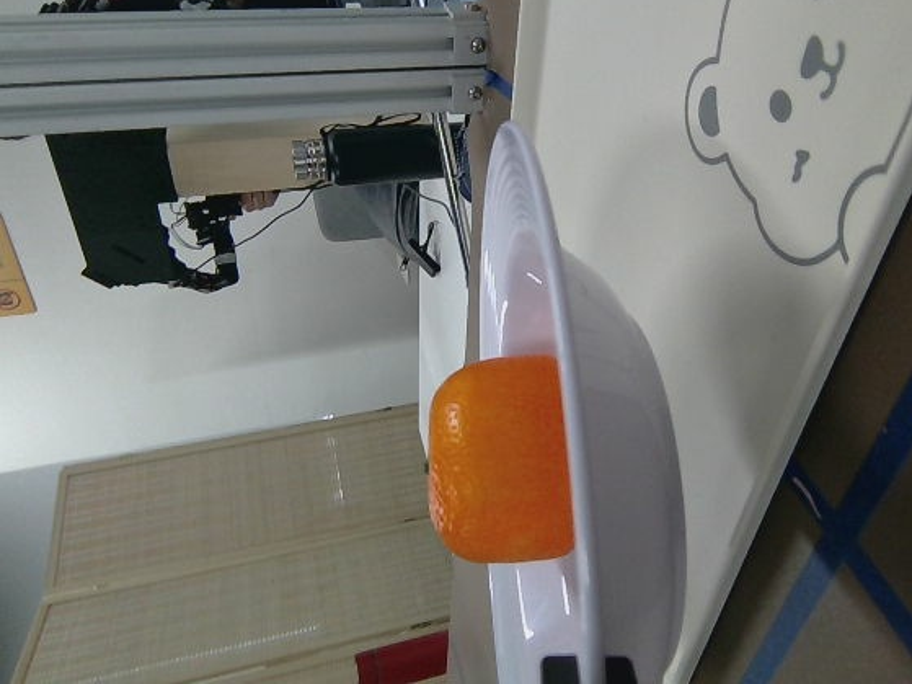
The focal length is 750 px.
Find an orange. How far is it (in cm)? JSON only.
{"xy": [498, 470], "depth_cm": 18.8}
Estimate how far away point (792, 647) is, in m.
0.255
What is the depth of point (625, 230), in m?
0.332
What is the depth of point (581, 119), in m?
0.364
